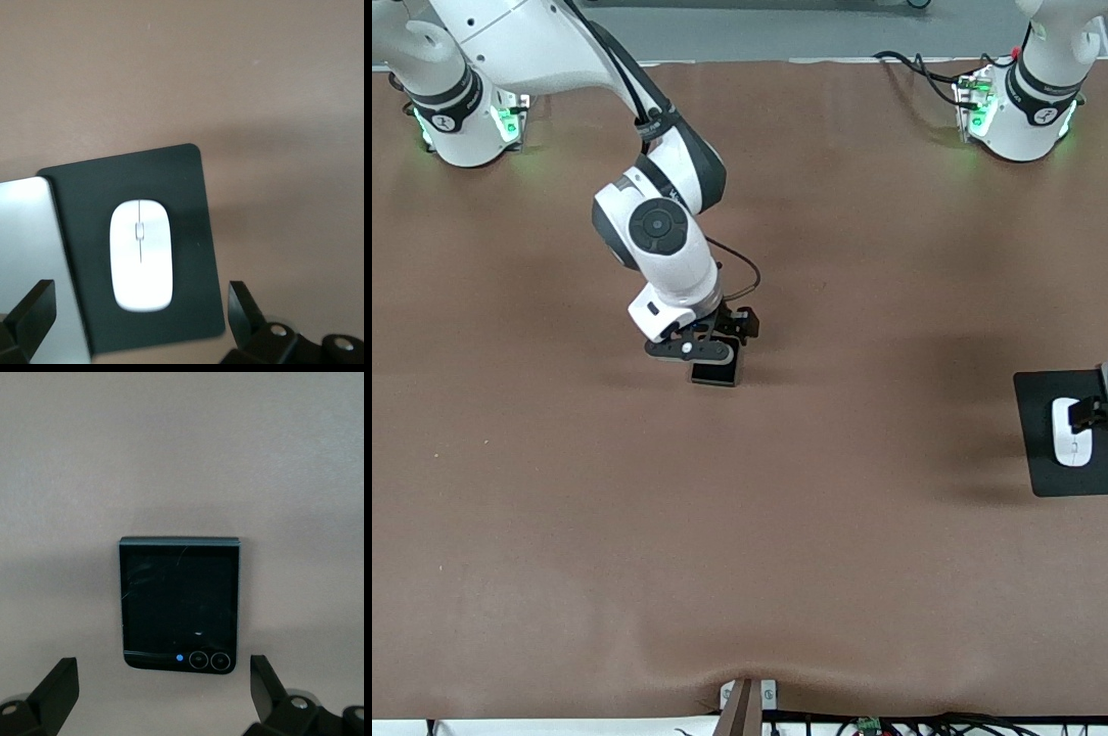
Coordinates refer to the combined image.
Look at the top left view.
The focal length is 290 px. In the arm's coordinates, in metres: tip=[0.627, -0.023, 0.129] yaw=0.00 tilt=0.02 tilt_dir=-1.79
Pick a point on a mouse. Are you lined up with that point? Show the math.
Mouse: at (140, 255)
Spot straight below the gripper: (149, 238)
Gap right in the picture ~ -0.009 m
Gap up in the picture ~ -0.016 m
Picture right, in the arm's axes = (cos(yaw), sin(yaw)) = (cos(0.00), sin(0.00)) = (1.000, 0.000)
Picture up, in the arm's axes = (-sin(yaw), cos(yaw)) = (0.000, 1.000)
Move = gap right * picture right + gap up * picture up = -0.009 * (1.000, 0.000) + (-0.016) * (0.000, 1.000) = (-0.009, -0.016) m
Target = tip + move = (0.627, -0.023) + (-0.009, -0.016) = (0.618, -0.039) m
Length of the move = sqrt((-0.009)**2 + (-0.016)**2) = 0.018 m
Lined up (within 0.02 m)? 0.018 < 0.02, so yes
